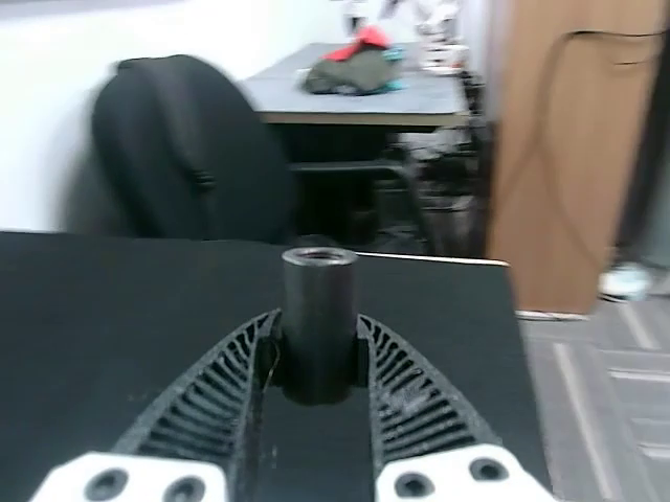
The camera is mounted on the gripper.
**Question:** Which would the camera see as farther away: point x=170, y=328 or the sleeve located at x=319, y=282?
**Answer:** Point x=170, y=328 is the farther one.

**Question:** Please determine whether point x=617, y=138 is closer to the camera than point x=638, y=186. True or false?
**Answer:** true

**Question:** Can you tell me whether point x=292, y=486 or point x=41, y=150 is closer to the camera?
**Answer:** The closer one is point x=292, y=486.

